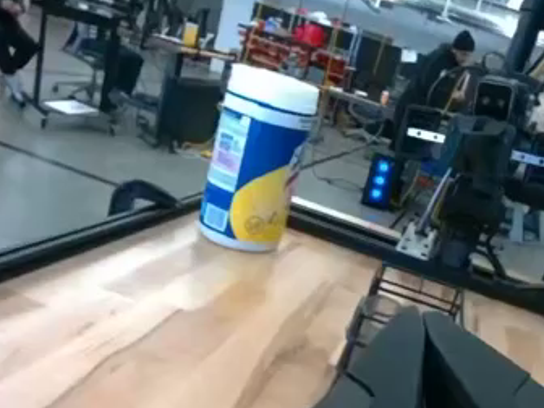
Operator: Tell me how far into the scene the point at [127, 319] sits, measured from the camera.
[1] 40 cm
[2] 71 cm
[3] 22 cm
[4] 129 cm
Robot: [1]
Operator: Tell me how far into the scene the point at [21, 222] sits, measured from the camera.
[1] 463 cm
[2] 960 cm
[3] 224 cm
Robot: [3]
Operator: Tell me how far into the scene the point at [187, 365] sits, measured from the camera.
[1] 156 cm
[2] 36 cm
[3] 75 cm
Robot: [2]
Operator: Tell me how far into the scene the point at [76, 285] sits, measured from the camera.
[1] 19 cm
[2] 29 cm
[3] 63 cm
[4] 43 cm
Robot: [4]
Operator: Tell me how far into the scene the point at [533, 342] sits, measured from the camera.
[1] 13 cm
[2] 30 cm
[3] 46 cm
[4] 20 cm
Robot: [3]
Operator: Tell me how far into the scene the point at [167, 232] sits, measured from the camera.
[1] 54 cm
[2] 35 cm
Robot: [1]
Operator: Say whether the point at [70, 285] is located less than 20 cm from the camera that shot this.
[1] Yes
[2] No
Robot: [2]
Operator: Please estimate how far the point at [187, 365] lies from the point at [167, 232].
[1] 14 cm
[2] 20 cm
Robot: [2]
